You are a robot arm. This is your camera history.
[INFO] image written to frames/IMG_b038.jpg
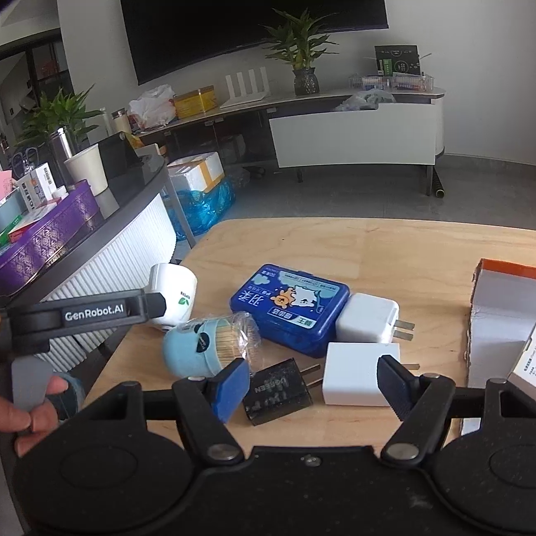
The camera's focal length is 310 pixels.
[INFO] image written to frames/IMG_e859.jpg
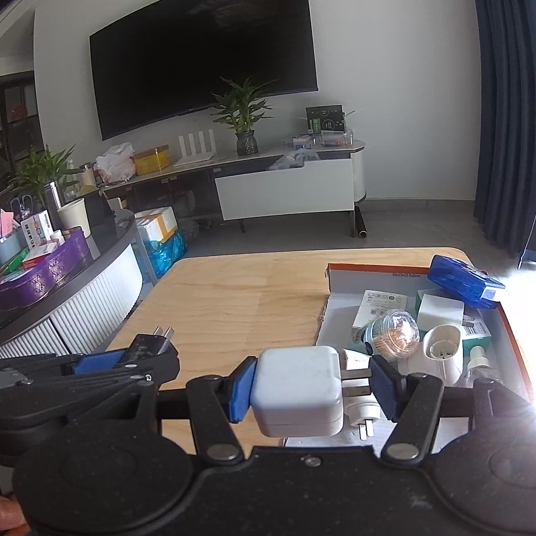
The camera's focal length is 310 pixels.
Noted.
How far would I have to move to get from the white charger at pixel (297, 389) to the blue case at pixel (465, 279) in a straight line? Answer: About 26.7 cm.
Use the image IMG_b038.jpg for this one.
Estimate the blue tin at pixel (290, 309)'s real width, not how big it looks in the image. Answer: About 6.1 cm.
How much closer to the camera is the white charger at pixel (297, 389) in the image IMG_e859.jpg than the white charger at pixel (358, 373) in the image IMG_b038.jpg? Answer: 7.8 cm.
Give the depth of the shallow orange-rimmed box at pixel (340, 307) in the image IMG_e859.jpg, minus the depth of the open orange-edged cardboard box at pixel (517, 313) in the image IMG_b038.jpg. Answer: 19.1 cm.
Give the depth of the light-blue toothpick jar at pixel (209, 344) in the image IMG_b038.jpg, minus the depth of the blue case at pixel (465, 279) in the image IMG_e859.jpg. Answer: -11.0 cm.
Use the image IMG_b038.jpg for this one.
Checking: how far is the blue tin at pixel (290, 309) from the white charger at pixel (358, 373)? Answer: About 7.1 cm.
